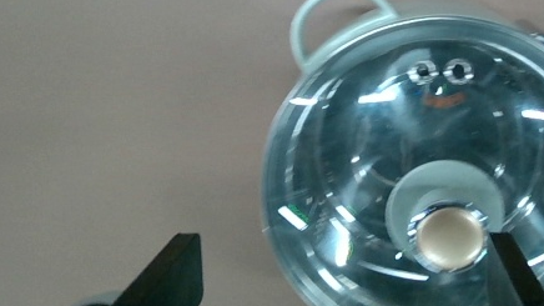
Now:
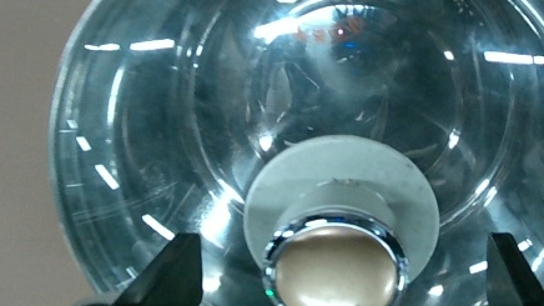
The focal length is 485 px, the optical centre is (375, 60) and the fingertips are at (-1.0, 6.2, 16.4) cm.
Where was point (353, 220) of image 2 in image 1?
[461, 207]
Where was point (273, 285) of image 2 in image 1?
[416, 244]
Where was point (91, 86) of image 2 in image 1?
[290, 125]
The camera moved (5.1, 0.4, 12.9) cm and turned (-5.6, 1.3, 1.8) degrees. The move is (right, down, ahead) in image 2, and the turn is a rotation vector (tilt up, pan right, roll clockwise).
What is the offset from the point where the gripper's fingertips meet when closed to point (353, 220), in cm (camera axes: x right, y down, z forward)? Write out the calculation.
Match in image 1: (461, 207)
Lens distortion: small
With the camera's turn undone = (461, 207) rotated by (5.6, -1.3, -1.8) degrees = (451, 154)
Disparity in x = 451 - 353 = 98 px
Pixels from centre = 451 - 375 = 76 px
Depth = (focal length * move right - pixels from centre * move ahead) / disparity = (485 * 5.1 - 76 * 12.9) / 98 = (2473.5 - 980.4) / 98 = 1493.1 / 98 = 15.2 cm
Right of the camera = (x - centre x) * depth / focal length = (353 - 375) * 15.2 / 485 = -0.7 cm
Down from the camera = (y - centre y) * depth / focal length = (220 - 60) * 15.2 / 485 = 5.0 cm
Offset = (right, down, depth) - fingertips = (-0.7, 5.0, 15.2) - (-1.0, 6.2, 16.4) = (0.3, -1.2, -1.2) cm
Between the fingers? maybe
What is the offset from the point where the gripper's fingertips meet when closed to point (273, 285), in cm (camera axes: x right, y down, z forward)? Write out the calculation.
Match in image 1: (416, 244)
Lens distortion: small
With the camera's turn undone = (416, 244) rotated by (5.6, -1.3, -1.8) degrees = (409, 190)
Disparity in x = 409 - 273 = 136 px
Pixels from centre = 409 - 375 = 34 px
Depth = (focal length * move right - pixels from centre * move ahead) / disparity = (485 * 5.1 - 34 * 12.9) / 136 = (2473.5 - 438.6) / 136 = 2034.9 / 136 = 15.0 cm
Right of the camera = (x - centre x) * depth / focal length = (273 - 375) * 15.0 / 485 = -3.2 cm
Down from the camera = (y - centre y) * depth / focal length = (285 - 60) * 15.0 / 485 = 7.0 cm
Offset = (right, down, depth) - fingertips = (-3.2, 7.0, 15.0) - (-1.0, 6.2, 16.4) = (-2.2, 0.8, -1.4) cm
Between the fingers? maybe
